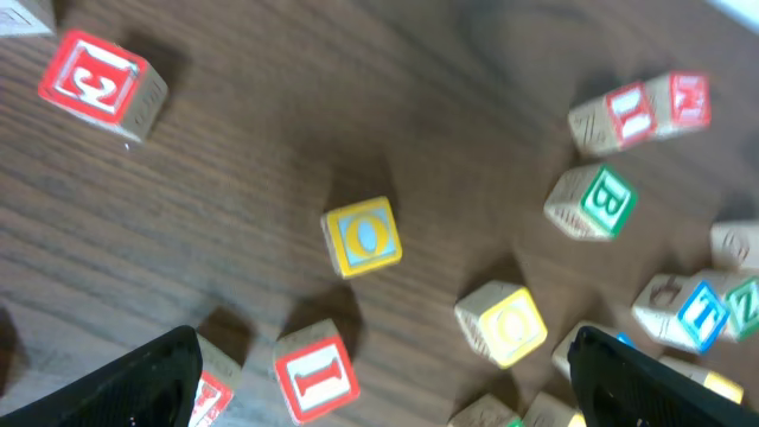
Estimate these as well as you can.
Looking across the image horizontally, which side of the green-faced cube at pixel (591, 201) are the gripper fingers on?
Answer: left
In the photo, does the yellow-topped cube at pixel (359, 229) lie right or left of the green-faced cube at pixel (591, 201)?
Answer: left
